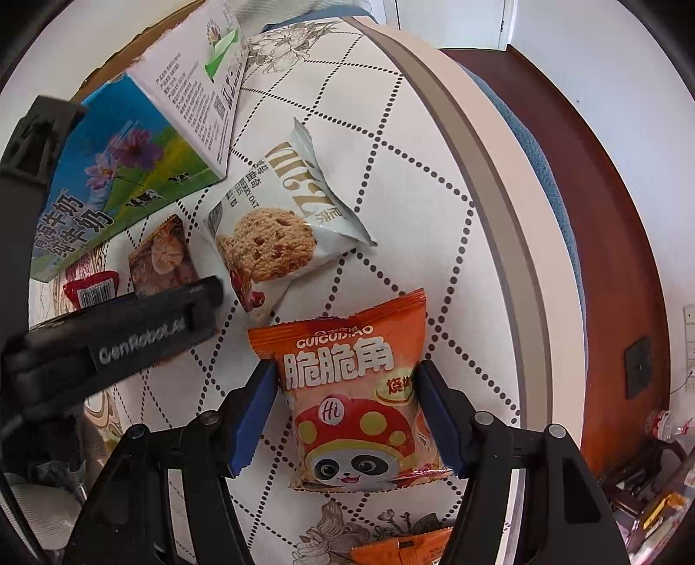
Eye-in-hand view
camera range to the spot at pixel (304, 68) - 19.8 cm.
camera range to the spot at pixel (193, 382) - 16.3 cm.
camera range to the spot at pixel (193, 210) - 18.3 cm.
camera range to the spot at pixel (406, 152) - 15.2 cm.
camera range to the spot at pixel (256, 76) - 20.9 cm.
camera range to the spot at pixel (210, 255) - 17.4 cm.
